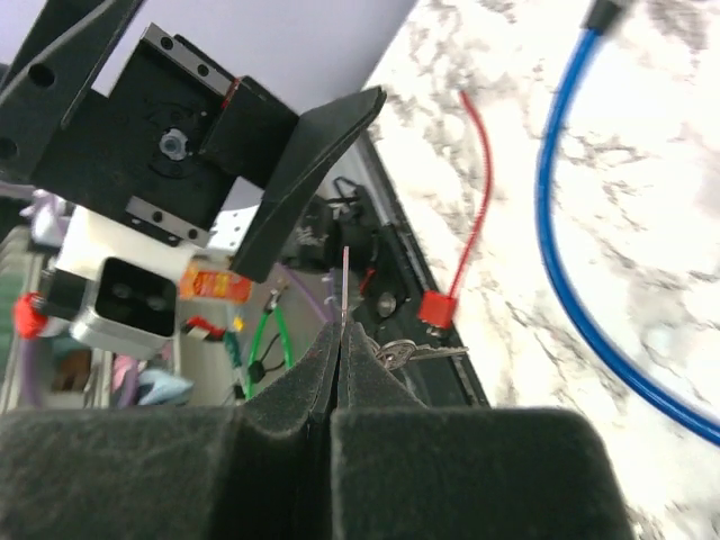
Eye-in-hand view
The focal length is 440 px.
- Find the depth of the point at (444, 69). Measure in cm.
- 52 cm from the camera.
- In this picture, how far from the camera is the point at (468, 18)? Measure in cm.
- Depth: 50 cm.
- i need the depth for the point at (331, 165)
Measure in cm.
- Looks like 22 cm.
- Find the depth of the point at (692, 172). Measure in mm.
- It's roughly 301 mm from the lens.
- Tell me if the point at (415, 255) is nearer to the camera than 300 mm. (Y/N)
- N
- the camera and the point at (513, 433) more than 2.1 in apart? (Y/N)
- N
